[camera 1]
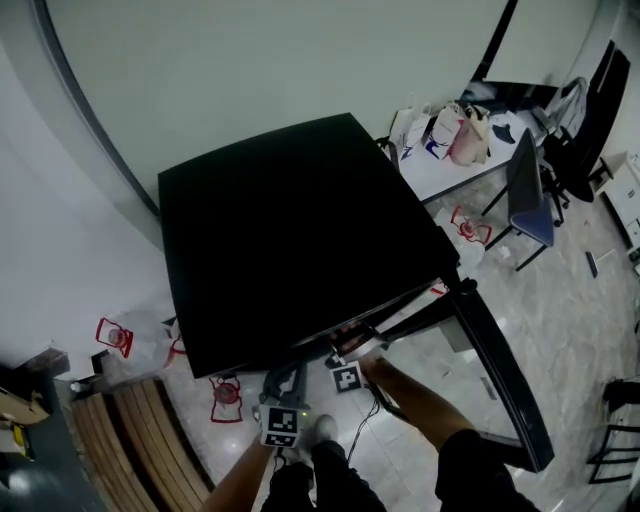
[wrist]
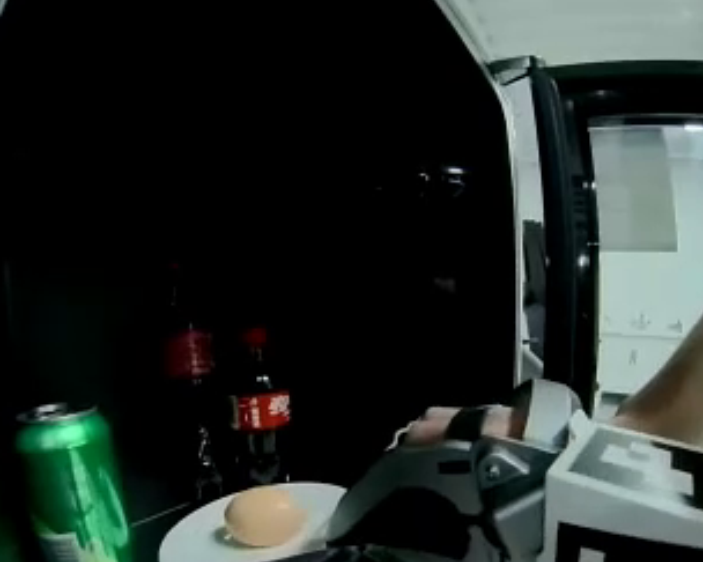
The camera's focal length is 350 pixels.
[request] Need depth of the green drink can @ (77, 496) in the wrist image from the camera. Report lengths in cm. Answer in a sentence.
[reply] Relative to the camera, the green drink can @ (77, 496) in the wrist image sits at a depth of 14.8 cm.
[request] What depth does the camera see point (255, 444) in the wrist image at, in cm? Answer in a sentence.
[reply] The distance between the lens and point (255, 444) in the wrist image is 30.1 cm.
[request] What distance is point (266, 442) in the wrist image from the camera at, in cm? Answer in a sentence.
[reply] In camera coordinates, point (266, 442) in the wrist image has a depth of 30.3 cm.
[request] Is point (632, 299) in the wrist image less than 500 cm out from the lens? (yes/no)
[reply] Yes
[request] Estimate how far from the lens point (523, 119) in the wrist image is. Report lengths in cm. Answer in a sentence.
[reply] The z-distance from the camera to point (523, 119) in the wrist image is 30.1 cm.
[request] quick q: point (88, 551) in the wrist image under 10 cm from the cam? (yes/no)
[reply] No
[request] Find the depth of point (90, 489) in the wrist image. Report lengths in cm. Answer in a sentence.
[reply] Point (90, 489) in the wrist image has a depth from the camera of 15.6 cm.
